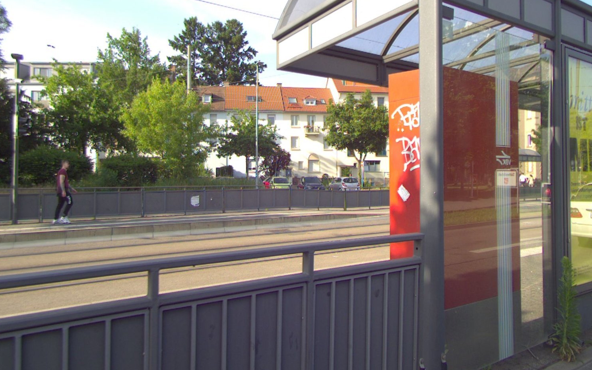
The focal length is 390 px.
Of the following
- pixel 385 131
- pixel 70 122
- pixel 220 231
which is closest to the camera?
pixel 385 131

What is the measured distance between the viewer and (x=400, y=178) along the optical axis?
9.17ft

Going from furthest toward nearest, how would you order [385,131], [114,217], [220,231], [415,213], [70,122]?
1. [70,122]
2. [114,217]
3. [220,231]
4. [385,131]
5. [415,213]

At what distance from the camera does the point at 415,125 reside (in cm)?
240

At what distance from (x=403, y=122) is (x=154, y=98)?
2617 centimetres

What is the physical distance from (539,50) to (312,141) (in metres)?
51.8

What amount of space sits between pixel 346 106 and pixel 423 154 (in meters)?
44.1

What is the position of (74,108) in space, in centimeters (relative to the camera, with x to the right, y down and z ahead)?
(-1567, -517, 2668)

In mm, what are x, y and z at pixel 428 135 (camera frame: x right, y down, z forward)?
(753, -273, 2268)

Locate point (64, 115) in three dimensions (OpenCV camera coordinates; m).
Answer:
(-16.18, -4.70, 26.45)

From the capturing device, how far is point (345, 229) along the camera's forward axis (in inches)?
452

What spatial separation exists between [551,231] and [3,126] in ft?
91.6

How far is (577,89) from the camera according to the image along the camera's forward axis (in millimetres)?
3279

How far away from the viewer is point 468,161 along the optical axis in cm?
274

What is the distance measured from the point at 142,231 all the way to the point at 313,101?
4765 centimetres

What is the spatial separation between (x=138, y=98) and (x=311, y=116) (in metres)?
33.4

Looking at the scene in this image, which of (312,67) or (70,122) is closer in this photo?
(312,67)

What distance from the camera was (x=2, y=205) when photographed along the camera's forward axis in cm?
1054

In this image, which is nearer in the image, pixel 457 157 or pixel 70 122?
pixel 457 157

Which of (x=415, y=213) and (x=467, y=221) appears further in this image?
(x=467, y=221)

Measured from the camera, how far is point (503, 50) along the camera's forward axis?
8.52 ft

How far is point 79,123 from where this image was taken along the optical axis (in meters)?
25.9

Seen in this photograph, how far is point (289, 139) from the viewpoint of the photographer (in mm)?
54020
